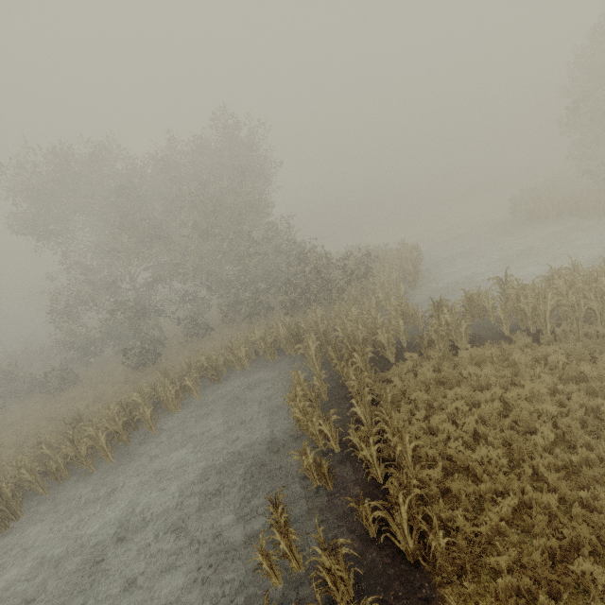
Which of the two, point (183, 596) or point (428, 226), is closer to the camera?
point (183, 596)

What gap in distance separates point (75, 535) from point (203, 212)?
59.5 ft

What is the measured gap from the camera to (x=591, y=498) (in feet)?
19.0

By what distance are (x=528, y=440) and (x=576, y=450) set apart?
0.95m

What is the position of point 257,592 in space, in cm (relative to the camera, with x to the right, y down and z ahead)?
(-94, 609, 636)

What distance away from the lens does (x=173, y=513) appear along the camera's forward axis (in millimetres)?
9125

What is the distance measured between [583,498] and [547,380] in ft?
11.9

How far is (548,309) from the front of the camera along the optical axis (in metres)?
10.6

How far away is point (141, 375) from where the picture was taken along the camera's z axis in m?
21.0

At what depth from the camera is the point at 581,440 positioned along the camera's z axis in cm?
660

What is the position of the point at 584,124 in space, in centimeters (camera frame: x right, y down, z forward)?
(1943, -1227, 2083)

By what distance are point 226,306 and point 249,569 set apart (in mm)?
20405

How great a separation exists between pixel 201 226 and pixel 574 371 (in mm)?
21000

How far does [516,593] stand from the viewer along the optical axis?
4992mm

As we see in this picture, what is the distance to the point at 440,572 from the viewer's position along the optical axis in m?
5.19

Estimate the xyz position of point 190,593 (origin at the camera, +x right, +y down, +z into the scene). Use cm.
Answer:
(-252, 655, 682)

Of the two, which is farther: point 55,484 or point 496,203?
point 496,203

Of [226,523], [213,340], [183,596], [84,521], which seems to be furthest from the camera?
[213,340]

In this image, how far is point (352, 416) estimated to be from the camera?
34.3ft

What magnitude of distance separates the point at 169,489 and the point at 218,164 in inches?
876

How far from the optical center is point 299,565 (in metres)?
6.39

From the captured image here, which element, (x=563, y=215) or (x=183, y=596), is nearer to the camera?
(x=183, y=596)

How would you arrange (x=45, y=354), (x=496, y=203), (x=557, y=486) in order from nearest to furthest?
(x=557, y=486) < (x=45, y=354) < (x=496, y=203)
